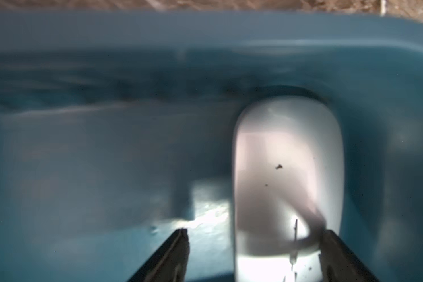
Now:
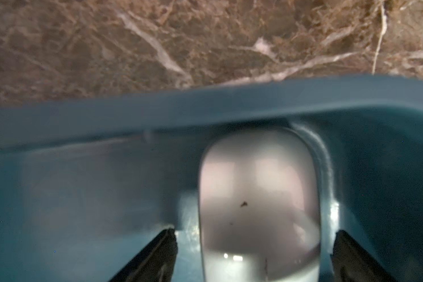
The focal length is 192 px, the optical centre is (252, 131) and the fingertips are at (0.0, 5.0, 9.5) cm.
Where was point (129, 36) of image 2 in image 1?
out of view
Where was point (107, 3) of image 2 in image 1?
out of view
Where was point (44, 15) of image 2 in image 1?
out of view
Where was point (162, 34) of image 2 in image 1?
[168, 0]
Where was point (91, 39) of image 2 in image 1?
out of view
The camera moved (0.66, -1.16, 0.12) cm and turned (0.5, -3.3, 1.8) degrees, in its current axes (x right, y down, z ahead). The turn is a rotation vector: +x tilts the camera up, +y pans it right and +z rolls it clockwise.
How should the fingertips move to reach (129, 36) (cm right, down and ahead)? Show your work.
In image 1: out of view, so can't triangulate
Depth by eye: about 8.3 cm
Right of the camera: about -5.4 cm
Down from the camera: about -3.9 cm
From the fingertips = (right, down, depth) - fingertips = (-5.4, -3.9, 8.3) - (0.0, 5.0, 9.5) = (-5.4, -8.9, -1.2) cm
Between the fingers? no
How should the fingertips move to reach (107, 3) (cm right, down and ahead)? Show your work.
In image 1: out of view, so can't triangulate
Depth by eye: about 8.0 cm
Right of the camera: about -6.1 cm
Down from the camera: about -5.0 cm
From the fingertips = (right, down, depth) - fingertips = (-6.1, -5.0, 8.0) - (0.0, 5.0, 9.5) = (-6.1, -10.0, -1.5) cm
Between the fingers? no
